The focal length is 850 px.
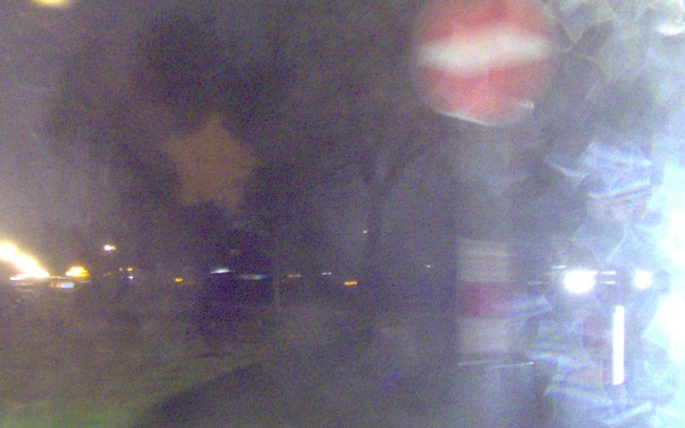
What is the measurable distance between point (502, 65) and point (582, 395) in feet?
26.1

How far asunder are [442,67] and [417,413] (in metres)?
6.24

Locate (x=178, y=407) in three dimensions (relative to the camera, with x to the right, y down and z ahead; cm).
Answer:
(-184, 210, 935)

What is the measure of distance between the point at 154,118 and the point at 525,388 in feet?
67.5

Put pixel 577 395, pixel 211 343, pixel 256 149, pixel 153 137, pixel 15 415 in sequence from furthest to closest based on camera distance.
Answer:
pixel 153 137 > pixel 256 149 > pixel 211 343 > pixel 577 395 > pixel 15 415

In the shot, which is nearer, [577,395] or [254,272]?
[577,395]

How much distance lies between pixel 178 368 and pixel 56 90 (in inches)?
722

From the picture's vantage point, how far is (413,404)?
10.0m

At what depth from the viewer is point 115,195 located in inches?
1148

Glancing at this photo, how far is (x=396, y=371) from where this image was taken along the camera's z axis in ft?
44.5

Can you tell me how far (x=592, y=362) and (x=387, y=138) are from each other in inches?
793

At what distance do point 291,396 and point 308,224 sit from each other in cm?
1382

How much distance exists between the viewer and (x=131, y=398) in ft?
32.3

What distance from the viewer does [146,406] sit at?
9.40 metres

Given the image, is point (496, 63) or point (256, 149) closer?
point (496, 63)

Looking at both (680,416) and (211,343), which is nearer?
(680,416)

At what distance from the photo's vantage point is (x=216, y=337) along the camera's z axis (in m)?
19.8

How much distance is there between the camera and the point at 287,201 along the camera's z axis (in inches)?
1007

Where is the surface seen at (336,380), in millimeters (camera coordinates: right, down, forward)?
(-87, 2320, 12166)

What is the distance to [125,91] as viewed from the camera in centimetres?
2684

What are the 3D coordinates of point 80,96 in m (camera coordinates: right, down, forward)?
(-8.49, -3.63, 27.33)

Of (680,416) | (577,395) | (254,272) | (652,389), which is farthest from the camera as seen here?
(254,272)

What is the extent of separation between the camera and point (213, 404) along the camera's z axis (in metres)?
9.49
